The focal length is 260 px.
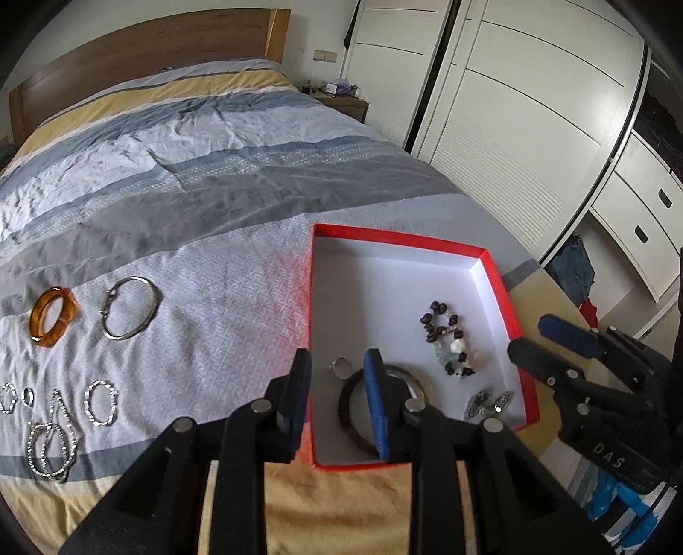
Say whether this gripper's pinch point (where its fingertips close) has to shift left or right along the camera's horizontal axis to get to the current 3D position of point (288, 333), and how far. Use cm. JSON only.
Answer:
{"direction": "left", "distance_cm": 4.1}

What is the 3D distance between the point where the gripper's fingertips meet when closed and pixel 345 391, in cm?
7.6

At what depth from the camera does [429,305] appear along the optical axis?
261 mm

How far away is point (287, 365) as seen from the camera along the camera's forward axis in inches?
7.76

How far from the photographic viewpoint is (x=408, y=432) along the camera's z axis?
71 mm

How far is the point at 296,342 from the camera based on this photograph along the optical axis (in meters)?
0.21

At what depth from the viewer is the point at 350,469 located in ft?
0.43

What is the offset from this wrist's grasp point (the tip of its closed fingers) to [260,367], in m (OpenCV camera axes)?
(-0.060, 0.028, 0.060)

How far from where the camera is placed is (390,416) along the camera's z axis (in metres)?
0.07

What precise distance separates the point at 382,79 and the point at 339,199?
1.45m

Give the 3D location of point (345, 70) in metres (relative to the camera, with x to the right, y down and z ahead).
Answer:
(0.056, -1.565, 1.416)

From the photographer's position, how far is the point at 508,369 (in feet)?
0.73

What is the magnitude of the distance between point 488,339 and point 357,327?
0.495 ft

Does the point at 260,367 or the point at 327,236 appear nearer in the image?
the point at 260,367

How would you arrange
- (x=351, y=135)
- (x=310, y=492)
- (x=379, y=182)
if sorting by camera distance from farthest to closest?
(x=351, y=135), (x=379, y=182), (x=310, y=492)

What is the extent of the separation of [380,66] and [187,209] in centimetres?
159.9

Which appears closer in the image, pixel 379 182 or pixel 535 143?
pixel 379 182

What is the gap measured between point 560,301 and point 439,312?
288mm

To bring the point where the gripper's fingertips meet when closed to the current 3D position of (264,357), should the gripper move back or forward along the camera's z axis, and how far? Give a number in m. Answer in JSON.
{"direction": "forward", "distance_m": 0.066}

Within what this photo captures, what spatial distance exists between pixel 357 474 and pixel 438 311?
174 millimetres

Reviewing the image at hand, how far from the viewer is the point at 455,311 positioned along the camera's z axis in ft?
0.86

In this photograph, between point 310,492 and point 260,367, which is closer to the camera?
point 310,492

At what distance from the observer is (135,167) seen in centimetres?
34.8

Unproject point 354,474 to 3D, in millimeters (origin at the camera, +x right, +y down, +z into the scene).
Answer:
(12, 136, 155)

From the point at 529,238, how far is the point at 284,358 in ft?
3.63

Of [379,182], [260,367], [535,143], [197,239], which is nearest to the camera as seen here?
[260,367]

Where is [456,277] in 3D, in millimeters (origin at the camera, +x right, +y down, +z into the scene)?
(143, -12, 292)
